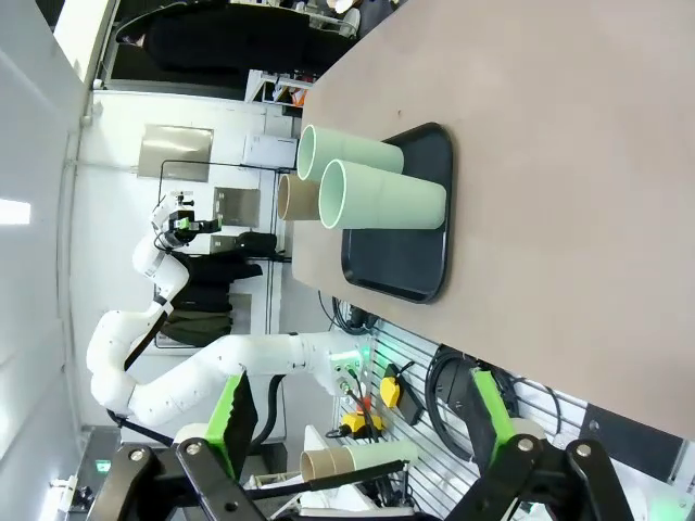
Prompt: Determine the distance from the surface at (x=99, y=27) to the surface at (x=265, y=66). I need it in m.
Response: ~2.587 metres

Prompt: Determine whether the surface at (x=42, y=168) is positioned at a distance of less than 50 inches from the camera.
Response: No

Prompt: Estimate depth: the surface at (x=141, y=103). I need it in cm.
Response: Looks like 360.8 centimetres.

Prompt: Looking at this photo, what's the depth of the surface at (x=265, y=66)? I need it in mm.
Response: The depth is 2234 millimetres.

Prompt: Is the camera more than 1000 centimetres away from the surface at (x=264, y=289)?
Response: No

